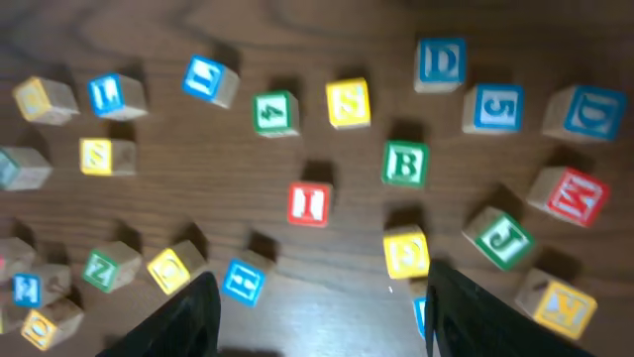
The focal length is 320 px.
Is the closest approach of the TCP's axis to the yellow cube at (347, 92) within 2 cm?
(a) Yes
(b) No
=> (b)
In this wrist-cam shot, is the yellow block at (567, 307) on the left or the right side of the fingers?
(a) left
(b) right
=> (b)
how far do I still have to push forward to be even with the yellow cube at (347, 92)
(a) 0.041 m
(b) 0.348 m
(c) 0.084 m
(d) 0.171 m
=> (d)
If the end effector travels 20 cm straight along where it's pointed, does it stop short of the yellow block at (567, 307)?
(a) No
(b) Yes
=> (a)
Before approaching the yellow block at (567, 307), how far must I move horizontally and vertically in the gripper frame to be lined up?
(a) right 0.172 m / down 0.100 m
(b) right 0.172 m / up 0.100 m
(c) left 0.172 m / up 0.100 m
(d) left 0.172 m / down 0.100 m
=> (a)
